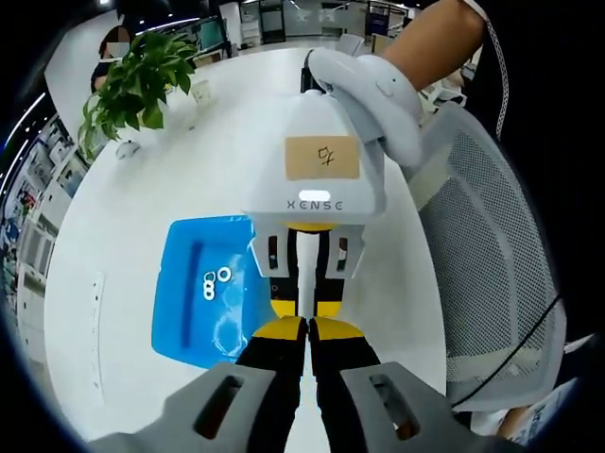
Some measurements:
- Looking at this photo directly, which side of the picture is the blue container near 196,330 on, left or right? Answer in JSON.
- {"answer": "left"}
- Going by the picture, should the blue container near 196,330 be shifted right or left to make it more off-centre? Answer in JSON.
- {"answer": "left"}
